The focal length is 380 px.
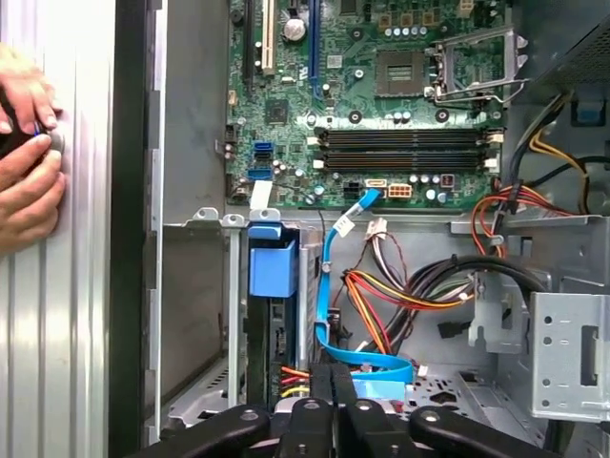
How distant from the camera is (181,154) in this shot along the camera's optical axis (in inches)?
11.01

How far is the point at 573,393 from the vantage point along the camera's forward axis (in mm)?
177

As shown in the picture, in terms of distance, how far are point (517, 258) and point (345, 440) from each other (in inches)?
9.28

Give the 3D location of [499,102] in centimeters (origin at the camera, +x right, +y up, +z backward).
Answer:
(16.4, 11.1, -31.5)

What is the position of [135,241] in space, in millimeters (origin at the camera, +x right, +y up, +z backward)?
(-90, -4, -200)

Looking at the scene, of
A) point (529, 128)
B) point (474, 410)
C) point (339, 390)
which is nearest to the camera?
point (339, 390)

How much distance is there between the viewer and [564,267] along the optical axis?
21.5cm

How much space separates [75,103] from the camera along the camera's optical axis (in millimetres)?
399

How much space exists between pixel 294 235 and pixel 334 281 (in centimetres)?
14.4

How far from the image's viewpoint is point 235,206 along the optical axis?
0.358 metres

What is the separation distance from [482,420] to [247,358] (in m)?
0.165

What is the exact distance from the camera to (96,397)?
39.8 cm

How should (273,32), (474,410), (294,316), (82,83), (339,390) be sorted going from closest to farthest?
(339,390) → (294,316) → (474,410) → (273,32) → (82,83)

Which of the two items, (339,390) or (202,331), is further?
(202,331)

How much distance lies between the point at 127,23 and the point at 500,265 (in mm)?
273

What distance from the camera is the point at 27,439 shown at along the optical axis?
0.408 metres

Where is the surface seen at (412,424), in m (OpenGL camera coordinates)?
(0.030, -0.053, -0.104)

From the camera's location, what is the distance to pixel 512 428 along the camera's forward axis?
24.8 centimetres

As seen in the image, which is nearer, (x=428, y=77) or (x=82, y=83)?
(x=428, y=77)

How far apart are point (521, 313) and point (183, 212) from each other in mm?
263

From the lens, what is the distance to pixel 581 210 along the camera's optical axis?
0.967 ft

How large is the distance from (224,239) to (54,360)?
236mm

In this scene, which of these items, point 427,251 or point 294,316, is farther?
point 427,251
